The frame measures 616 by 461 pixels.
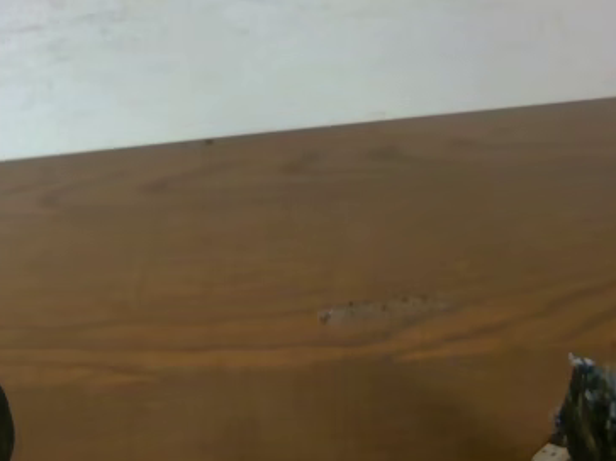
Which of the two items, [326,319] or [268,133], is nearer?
[326,319]

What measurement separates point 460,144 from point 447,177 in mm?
66

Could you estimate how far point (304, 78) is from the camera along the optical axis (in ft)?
1.888

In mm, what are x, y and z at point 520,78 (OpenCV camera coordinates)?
(221, -159, 591)

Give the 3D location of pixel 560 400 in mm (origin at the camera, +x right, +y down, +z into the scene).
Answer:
(129, 87, 289)

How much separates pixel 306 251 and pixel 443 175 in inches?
6.30

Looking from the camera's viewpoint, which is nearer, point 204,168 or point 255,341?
point 255,341

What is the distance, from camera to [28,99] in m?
0.569

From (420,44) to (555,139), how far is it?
161 mm

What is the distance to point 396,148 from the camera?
0.550 metres

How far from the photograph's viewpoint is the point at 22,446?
0.925 feet

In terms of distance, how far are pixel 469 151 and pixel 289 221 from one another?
0.197 m

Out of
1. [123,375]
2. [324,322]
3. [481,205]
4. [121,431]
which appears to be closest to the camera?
[121,431]

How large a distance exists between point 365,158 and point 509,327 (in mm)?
245

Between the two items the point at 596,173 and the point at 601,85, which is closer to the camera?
the point at 596,173

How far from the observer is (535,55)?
578mm

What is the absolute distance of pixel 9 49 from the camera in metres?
0.542

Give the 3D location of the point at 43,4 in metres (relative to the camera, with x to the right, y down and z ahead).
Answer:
(-0.259, -0.222, 0.521)

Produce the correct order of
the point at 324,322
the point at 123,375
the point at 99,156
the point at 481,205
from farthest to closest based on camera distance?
the point at 99,156, the point at 481,205, the point at 324,322, the point at 123,375

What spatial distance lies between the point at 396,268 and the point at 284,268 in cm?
7.9

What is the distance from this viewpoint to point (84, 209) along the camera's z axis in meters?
0.495

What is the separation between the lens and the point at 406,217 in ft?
1.451

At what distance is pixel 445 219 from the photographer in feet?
1.430
